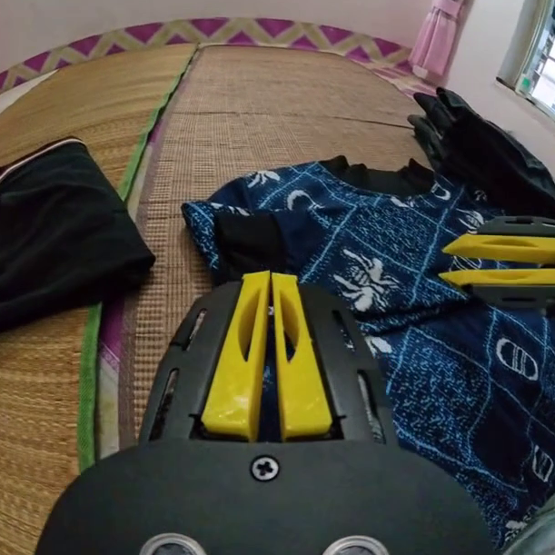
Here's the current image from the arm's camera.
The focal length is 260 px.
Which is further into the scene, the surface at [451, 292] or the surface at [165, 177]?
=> The surface at [165, 177]
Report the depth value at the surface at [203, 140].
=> 0.364 m
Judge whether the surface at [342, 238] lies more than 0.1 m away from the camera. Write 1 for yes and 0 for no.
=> 1
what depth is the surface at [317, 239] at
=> 0.258 m
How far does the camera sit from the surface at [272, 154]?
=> 0.360 m
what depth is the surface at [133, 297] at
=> 0.212 m
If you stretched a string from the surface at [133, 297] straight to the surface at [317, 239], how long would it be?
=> 0.188 m
